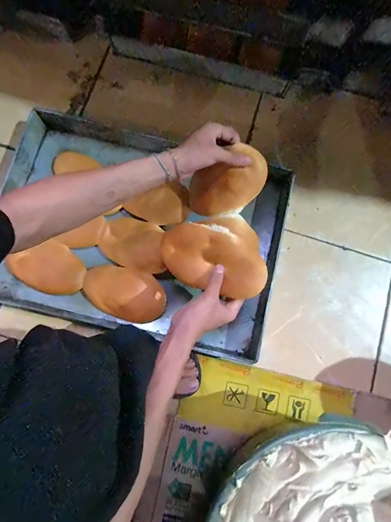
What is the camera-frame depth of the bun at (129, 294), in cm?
57.7
